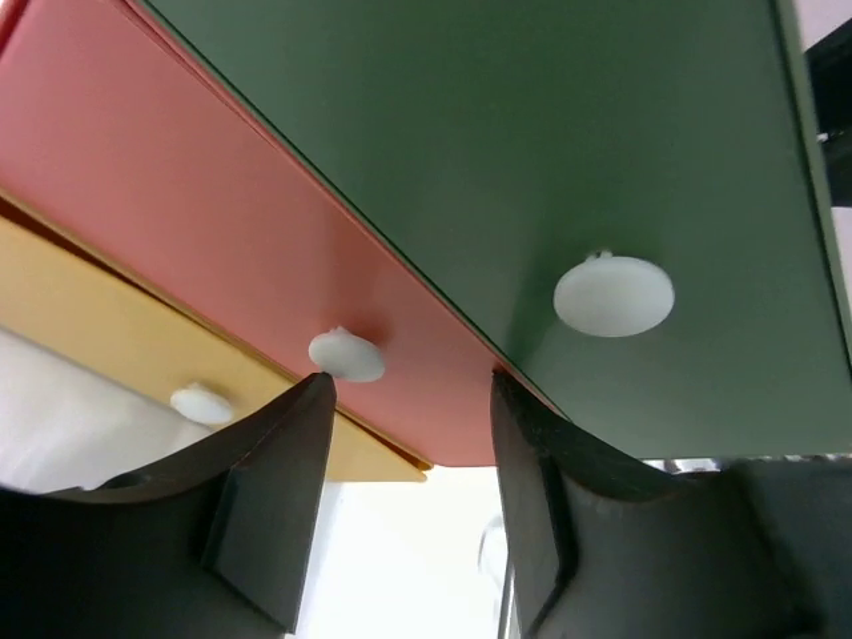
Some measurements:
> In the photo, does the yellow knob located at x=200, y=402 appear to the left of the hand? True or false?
true
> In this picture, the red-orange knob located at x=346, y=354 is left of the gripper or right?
left
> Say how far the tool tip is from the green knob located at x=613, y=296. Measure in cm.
around 7.2 centimetres
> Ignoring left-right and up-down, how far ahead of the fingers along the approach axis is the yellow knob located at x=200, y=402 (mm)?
around 13 millimetres
